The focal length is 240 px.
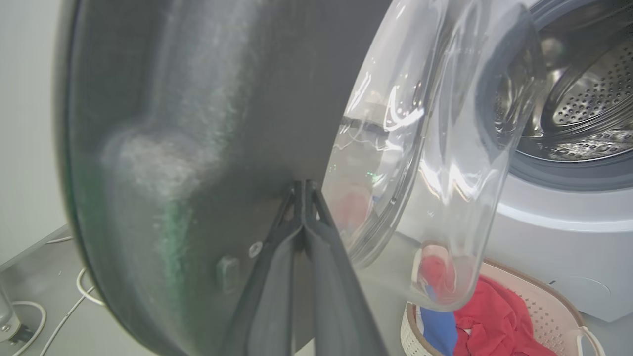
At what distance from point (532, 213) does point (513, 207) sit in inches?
1.39

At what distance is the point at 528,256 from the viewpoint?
510mm

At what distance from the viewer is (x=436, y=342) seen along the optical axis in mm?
420

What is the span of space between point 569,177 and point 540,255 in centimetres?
19.1

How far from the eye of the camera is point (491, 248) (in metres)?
0.547

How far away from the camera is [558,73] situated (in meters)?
0.604

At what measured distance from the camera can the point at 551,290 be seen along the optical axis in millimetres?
444

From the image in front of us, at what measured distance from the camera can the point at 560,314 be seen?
43.0 centimetres

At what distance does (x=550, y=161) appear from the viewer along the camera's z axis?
429 millimetres

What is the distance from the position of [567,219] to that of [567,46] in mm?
448

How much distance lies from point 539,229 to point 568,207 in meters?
0.065

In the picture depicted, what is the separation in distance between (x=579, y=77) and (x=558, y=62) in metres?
0.067

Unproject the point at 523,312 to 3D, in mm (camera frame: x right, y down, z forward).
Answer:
(432, 289, 473)

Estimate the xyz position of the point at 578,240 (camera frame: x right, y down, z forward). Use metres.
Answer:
(0.510, 0.133, 0.436)

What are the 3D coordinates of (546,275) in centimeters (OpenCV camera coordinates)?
(52.0, 23.3, 51.4)

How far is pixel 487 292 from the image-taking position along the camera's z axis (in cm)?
48.2

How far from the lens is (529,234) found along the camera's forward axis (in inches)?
18.88
